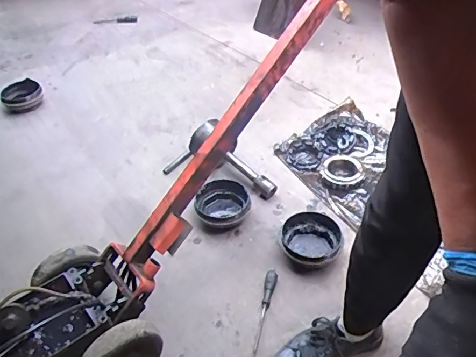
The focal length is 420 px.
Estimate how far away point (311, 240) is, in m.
1.106
